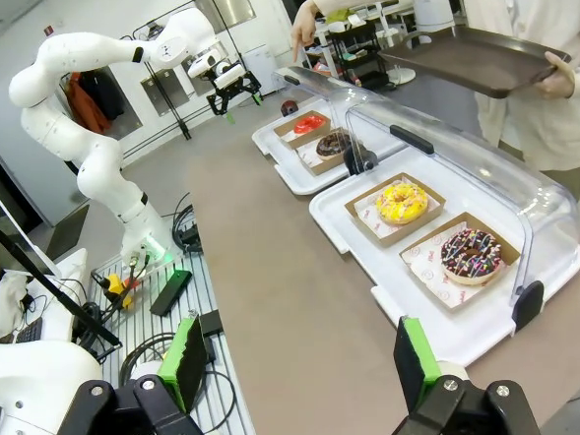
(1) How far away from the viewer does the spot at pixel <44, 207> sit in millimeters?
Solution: I'd estimate 3669 mm.
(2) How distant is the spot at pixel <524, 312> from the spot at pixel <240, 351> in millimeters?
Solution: Straight line: 423 mm.
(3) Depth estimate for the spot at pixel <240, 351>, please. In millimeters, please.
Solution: Somewhere near 541 mm.
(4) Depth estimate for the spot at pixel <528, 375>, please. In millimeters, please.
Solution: It's roughly 343 mm from the lens.
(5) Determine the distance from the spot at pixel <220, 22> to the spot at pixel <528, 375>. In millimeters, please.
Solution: About 4195 mm apart.
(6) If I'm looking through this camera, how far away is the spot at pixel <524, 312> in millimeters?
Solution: Depth: 372 mm.
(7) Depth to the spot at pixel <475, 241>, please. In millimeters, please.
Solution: 482 mm from the camera.
